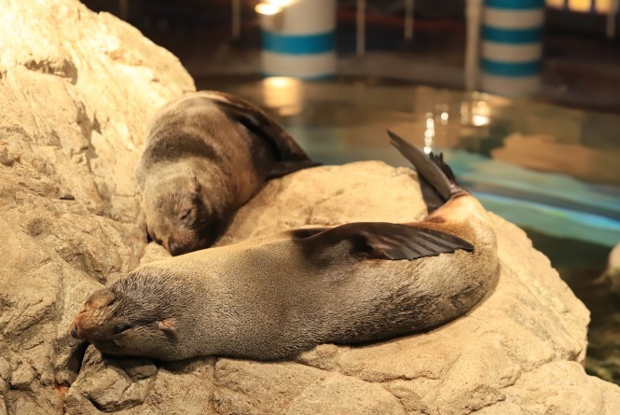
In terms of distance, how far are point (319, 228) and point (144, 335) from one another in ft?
3.51

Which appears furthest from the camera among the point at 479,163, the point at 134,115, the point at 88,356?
the point at 479,163

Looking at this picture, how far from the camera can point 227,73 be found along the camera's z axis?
7.51 metres

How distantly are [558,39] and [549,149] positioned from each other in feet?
3.16

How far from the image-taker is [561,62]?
7.36 m

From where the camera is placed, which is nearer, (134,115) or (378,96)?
(134,115)

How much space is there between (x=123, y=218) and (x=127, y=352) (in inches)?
47.0

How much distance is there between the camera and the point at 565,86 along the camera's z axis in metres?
7.37

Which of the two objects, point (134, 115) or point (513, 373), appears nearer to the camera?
point (513, 373)

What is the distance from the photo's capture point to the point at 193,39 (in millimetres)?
7530

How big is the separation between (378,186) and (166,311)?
2040mm

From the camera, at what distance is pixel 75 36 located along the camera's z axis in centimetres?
575

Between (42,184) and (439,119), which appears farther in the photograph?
(439,119)

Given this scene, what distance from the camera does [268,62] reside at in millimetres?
7375

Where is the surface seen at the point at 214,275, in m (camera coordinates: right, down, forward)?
(-0.40, 0.29, 3.81)

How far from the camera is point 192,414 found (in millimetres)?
3600

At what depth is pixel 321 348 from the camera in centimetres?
378

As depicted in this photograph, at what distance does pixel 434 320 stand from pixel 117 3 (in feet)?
14.7

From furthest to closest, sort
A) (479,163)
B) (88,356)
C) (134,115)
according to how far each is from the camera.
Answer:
(479,163)
(134,115)
(88,356)

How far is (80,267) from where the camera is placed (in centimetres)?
407

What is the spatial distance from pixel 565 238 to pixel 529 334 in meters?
2.27

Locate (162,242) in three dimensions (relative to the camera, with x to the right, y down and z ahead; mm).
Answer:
(-767, 184, 4678)

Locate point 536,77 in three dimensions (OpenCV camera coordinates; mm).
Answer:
(1875, -1072, 7446)
